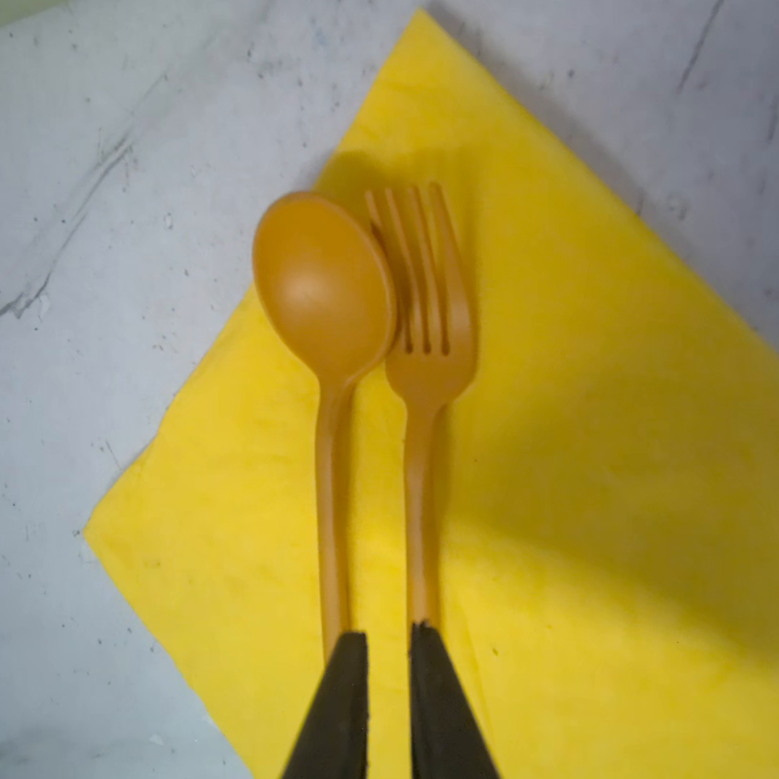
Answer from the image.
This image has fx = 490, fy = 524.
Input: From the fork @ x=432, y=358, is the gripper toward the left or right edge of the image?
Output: Left
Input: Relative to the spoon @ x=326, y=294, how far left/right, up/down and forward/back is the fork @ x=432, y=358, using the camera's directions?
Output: Right 2.5 cm, then down 1.4 cm, then forward 0.1 cm
